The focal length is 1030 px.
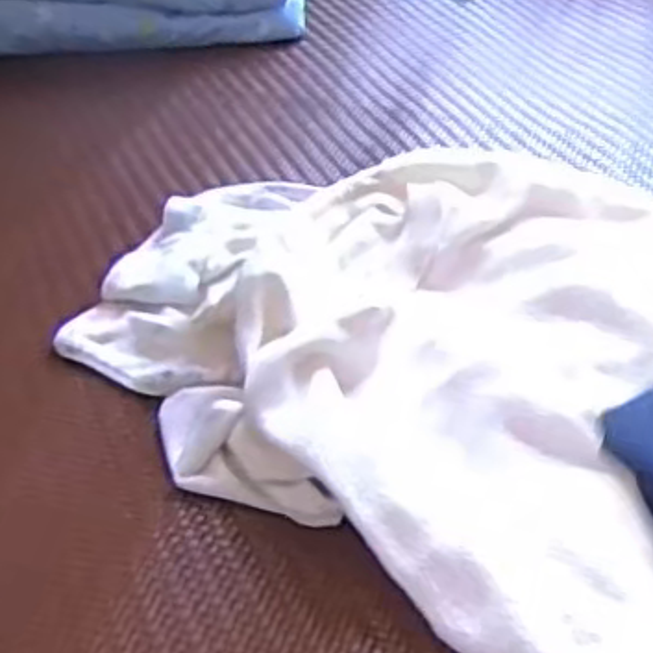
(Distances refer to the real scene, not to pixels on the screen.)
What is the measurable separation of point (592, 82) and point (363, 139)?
22.1 centimetres

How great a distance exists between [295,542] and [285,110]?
462mm

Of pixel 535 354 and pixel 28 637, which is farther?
pixel 535 354

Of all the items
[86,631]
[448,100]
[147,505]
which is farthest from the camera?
[448,100]

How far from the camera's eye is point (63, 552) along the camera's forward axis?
0.53m

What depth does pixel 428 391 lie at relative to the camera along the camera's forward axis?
553 millimetres

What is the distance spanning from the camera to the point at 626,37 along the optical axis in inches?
37.14

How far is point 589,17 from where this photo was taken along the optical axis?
985 mm

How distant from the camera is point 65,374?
0.63 metres

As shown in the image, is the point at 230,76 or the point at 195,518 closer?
the point at 195,518

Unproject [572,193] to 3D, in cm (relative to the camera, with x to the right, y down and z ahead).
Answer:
(15.7, -8.5, 64.2)

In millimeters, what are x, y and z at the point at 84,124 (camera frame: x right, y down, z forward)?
(-196, -167, 873)

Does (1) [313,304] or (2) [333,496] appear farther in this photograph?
(1) [313,304]

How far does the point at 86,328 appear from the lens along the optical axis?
66.0 cm

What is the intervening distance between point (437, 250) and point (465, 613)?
240mm

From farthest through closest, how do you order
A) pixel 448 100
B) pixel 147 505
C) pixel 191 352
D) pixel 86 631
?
pixel 448 100
pixel 191 352
pixel 147 505
pixel 86 631

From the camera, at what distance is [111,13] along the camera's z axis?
0.95 metres

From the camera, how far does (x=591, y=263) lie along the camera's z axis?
59.4 centimetres

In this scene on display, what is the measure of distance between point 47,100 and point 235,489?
506 millimetres

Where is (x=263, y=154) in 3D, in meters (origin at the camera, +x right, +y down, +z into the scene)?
(-0.050, -0.139, 0.838)

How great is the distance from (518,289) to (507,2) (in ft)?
1.76

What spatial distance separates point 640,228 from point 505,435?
0.18 meters

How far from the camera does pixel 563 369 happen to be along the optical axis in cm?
54.2
